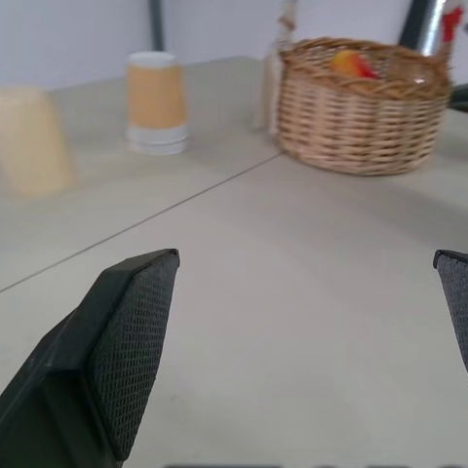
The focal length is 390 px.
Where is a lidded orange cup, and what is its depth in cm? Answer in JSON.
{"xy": [156, 102], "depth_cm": 41.5}
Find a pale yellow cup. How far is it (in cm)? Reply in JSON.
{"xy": [24, 139], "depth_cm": 33.8}
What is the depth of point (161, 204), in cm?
36.5
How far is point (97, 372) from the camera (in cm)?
6.1
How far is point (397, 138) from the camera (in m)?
0.410
